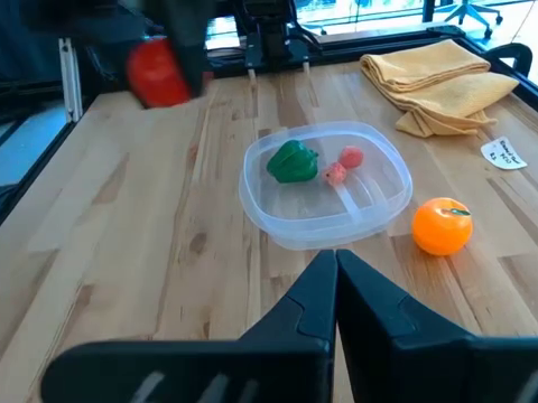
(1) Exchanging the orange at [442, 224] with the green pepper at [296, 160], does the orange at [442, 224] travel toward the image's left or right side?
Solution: Left.
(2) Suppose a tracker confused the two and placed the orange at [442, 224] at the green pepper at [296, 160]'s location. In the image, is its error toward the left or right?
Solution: Left.
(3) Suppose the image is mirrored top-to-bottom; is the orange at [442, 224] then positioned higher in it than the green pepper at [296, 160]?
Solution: Yes.
